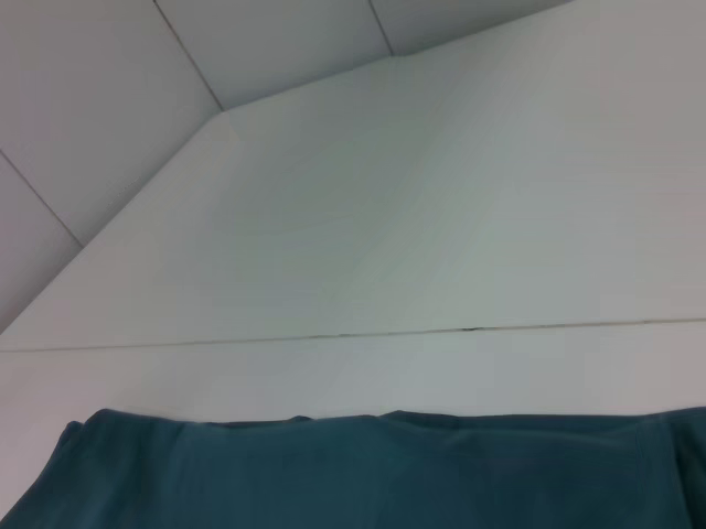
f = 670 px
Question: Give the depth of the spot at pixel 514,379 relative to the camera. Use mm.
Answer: From where the picture was taken, the spot at pixel 514,379 is about 415 millimetres away.

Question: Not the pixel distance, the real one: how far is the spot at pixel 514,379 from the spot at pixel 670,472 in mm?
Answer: The Euclidean distance from the spot at pixel 514,379 to the spot at pixel 670,472 measures 129 millimetres.

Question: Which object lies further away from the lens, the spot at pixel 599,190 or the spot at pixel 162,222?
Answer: Of the spot at pixel 599,190 and the spot at pixel 162,222, the one with the larger depth is the spot at pixel 162,222.

